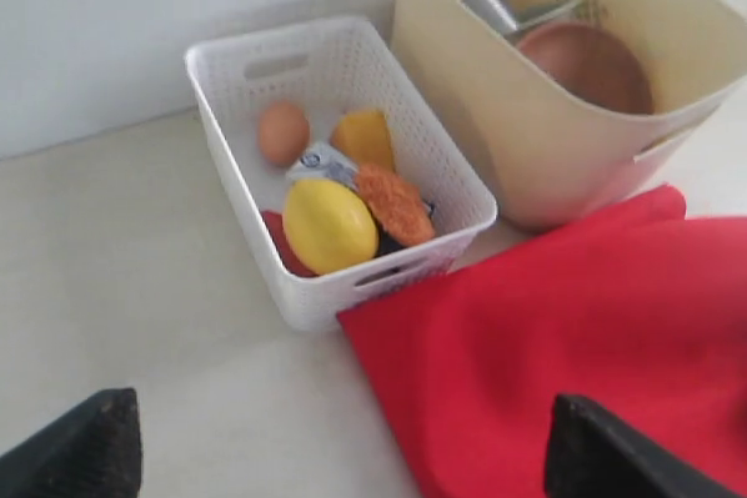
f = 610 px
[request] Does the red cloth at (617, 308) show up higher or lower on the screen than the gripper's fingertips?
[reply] higher
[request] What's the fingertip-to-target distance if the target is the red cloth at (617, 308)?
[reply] 37.5 cm
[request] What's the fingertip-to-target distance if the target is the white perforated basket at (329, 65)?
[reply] 42.9 cm
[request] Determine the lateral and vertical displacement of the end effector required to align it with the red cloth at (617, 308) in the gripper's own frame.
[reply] right by 19.3 cm and down by 10.8 cm
